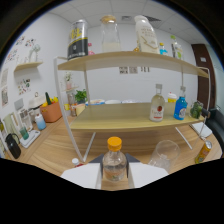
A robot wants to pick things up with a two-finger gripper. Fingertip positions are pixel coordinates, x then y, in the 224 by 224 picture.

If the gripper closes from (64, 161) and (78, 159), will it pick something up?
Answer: No

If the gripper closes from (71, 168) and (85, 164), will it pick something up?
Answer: Yes

